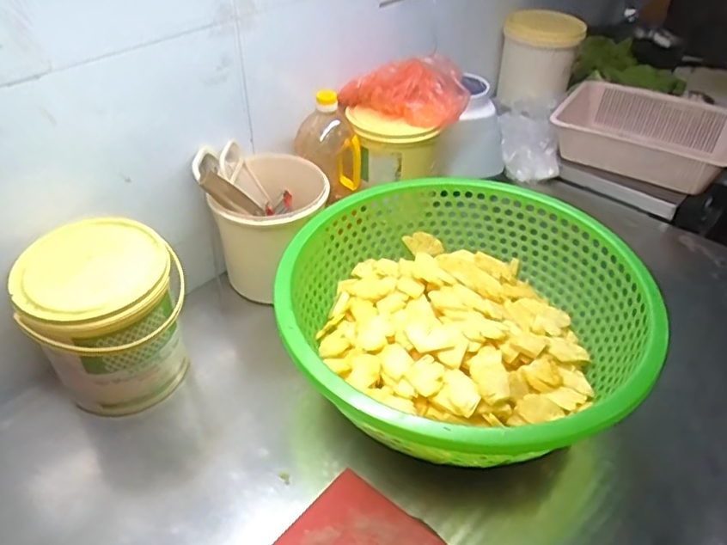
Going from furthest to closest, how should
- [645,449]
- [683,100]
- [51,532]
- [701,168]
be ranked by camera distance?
[683,100]
[701,168]
[645,449]
[51,532]

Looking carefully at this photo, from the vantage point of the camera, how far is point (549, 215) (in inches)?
33.37

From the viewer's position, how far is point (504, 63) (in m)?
1.30

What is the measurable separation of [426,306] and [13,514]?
22.00 inches

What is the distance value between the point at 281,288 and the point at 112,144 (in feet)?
0.99

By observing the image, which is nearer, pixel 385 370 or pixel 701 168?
pixel 385 370

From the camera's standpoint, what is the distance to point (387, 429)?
570 millimetres

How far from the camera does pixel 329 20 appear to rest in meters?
1.06

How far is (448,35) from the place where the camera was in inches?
53.02

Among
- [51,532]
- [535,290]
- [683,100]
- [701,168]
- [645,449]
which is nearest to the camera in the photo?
[51,532]

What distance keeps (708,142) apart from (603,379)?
3.001ft

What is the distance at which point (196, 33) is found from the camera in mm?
759

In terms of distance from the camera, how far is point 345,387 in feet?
1.93

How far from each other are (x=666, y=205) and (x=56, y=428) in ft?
3.50

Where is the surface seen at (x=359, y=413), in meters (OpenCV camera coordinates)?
(-0.004, 0.142, 0.579)

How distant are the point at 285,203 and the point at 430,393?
1.426 feet

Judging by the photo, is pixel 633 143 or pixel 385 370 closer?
pixel 385 370

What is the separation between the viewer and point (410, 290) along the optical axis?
845mm

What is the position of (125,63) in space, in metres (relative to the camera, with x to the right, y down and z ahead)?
(-0.297, -0.262, 0.723)

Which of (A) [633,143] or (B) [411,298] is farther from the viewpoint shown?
(A) [633,143]

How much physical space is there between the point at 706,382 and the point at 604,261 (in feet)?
0.77

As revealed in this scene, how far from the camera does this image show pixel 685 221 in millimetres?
1914

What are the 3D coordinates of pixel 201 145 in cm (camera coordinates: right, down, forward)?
(-23.8, -18.6, 85.0)
